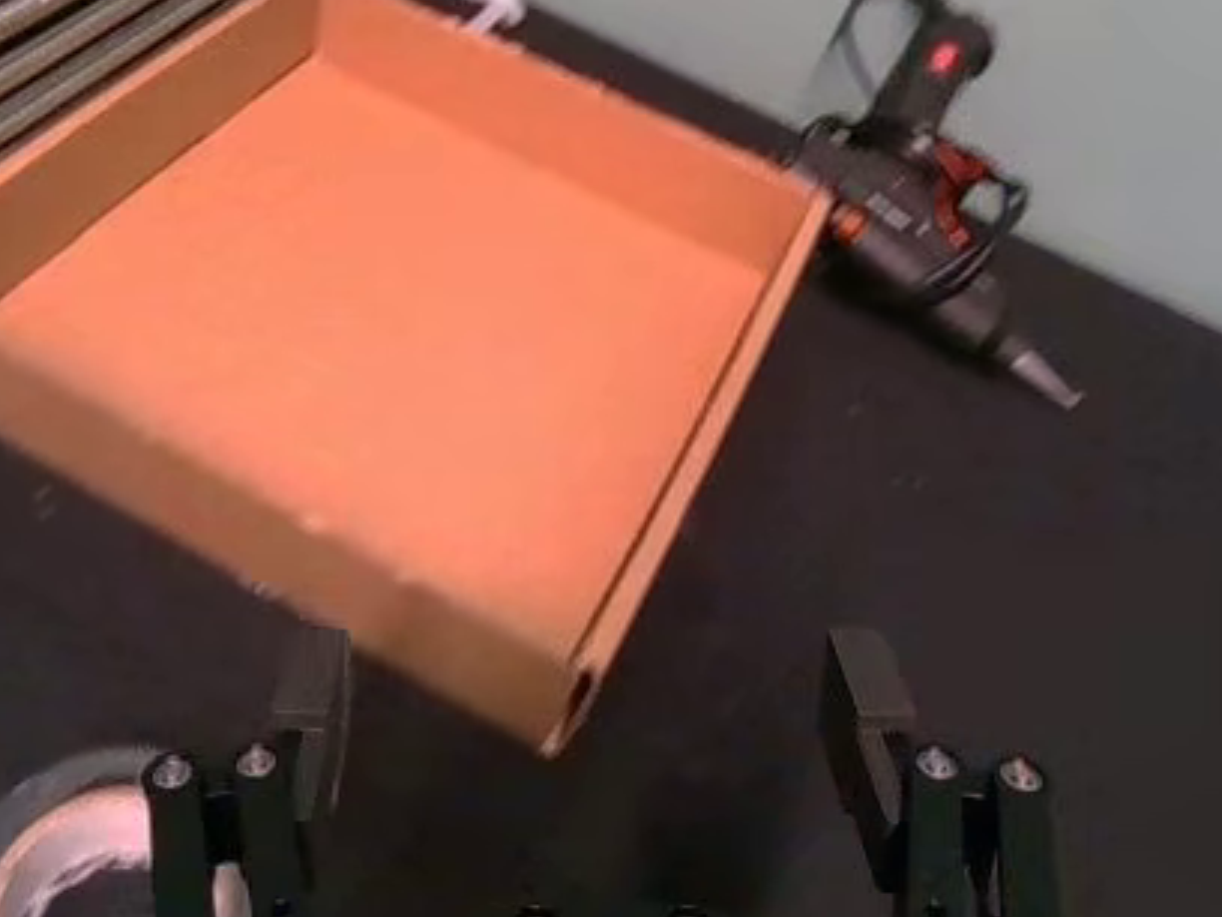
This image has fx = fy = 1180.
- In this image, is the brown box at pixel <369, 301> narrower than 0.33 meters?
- Yes.
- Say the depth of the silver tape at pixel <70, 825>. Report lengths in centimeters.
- About 22.9 centimeters.
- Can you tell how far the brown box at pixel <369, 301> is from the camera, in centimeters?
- About 35.7 centimeters.
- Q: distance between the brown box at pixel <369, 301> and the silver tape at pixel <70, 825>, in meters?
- About 0.170 meters.
